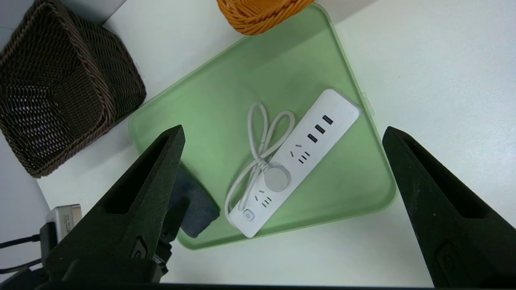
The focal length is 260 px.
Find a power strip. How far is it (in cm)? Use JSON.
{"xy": [332, 115], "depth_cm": 29.5}
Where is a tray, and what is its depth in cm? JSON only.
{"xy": [278, 67], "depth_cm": 34.2}
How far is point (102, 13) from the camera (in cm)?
43.3
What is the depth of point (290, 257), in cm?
39.4
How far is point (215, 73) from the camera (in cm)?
38.4
